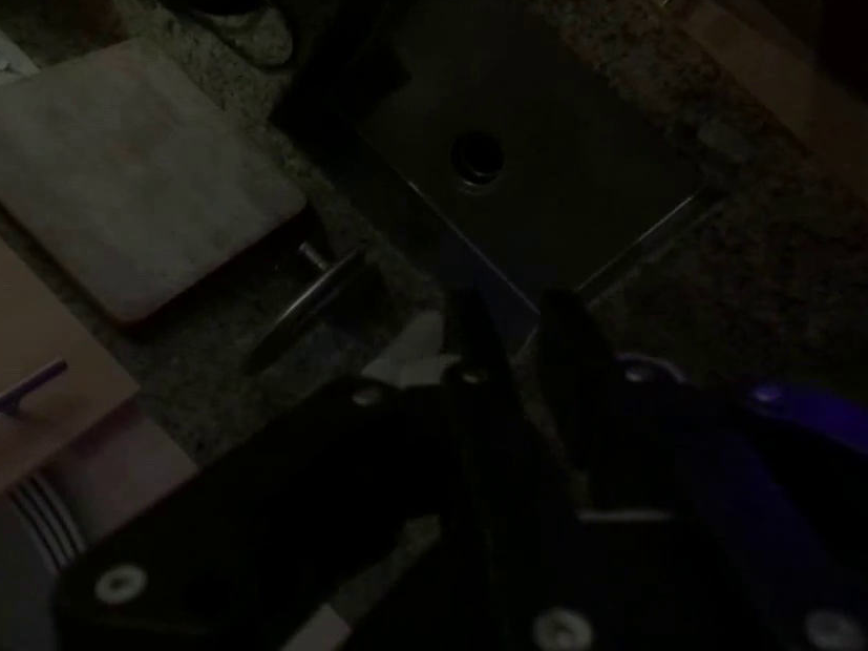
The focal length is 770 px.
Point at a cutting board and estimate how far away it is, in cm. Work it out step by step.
Position in the image: (121, 179)
Edges: (33, 74), (218, 267)
Size in pixels = √((218 - 33)² + (267 - 74)²) = 267 px
True size ≈ 39.5 cm
Depth = focal length · true size / size in pixels = 770 · 39.5 / 267 = 113.9 cm
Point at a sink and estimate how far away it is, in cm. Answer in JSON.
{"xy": [541, 179], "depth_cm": 114.8}
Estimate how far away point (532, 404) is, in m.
1.128
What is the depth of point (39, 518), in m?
0.543
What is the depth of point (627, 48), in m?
0.871
